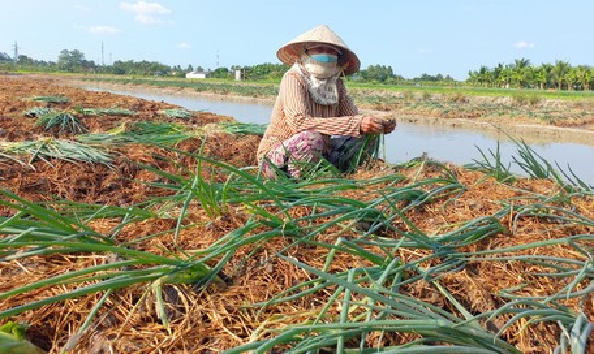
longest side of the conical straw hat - 0.43 metres
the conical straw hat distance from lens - 3.62 metres
